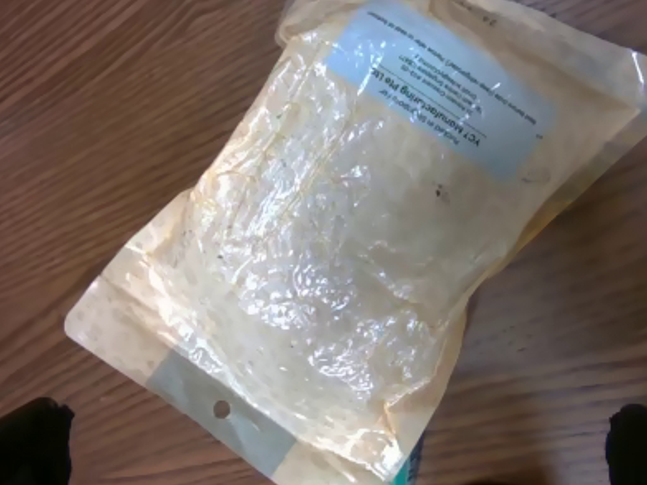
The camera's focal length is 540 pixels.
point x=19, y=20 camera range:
0.273 metres
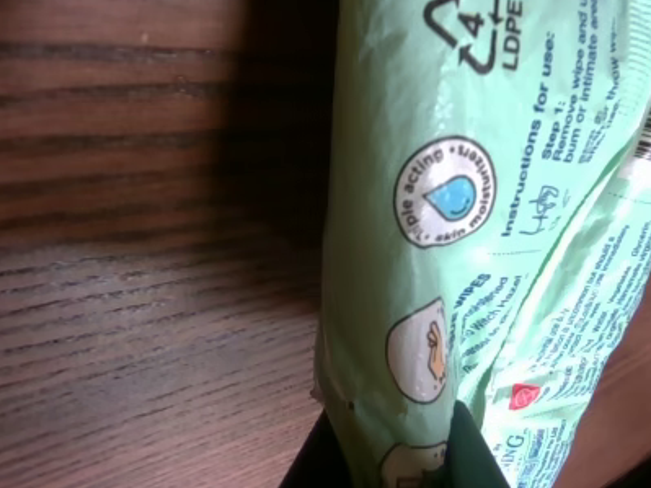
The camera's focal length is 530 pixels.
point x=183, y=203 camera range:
0.087 metres
